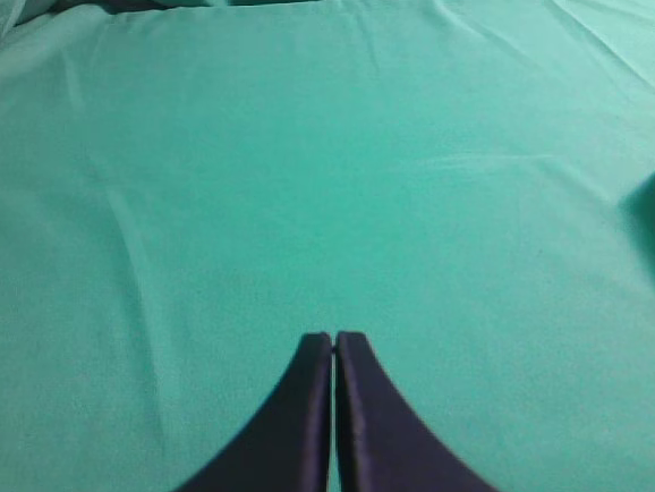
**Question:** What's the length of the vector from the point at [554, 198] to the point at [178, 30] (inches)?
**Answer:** My estimate is 16.5in.

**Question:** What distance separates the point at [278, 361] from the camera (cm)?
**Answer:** 28.4cm.

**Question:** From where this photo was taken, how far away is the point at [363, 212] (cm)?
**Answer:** Somewhere near 36.2cm.

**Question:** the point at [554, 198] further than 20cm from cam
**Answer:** yes

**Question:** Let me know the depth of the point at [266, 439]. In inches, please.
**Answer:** Its depth is about 3.1in.

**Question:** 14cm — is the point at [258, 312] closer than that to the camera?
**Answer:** no

